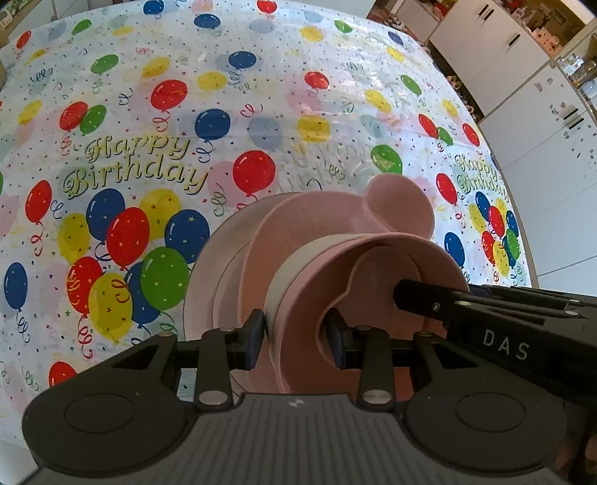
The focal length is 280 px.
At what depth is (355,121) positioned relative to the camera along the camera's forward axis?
0.34m

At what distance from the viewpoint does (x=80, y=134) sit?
22.9cm

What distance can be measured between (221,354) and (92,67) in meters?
0.43

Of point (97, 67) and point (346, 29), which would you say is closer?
point (97, 67)

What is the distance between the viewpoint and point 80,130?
23.0 centimetres

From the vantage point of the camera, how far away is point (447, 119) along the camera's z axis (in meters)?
0.42

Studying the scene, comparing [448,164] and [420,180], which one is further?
[448,164]

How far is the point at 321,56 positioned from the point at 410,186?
0.28m

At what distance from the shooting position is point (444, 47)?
1.73m

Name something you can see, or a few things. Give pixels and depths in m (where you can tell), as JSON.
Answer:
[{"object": "pink bowl", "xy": [324, 276]}, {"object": "white plate", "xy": [203, 283], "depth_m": 0.199}, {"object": "pink eared plate", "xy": [291, 231], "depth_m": 0.218}]

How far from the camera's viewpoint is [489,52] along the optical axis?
1341mm

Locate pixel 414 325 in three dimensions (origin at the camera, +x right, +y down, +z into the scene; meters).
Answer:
(0.070, 0.045, 0.149)

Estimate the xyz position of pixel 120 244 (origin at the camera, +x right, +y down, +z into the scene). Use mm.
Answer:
(-157, -4, 217)

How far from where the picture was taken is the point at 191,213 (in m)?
0.24

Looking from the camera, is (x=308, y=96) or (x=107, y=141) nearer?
(x=107, y=141)

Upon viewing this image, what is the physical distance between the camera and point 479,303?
9.4 cm

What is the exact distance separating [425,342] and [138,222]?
24.2cm

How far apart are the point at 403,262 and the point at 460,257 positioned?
22.2 cm
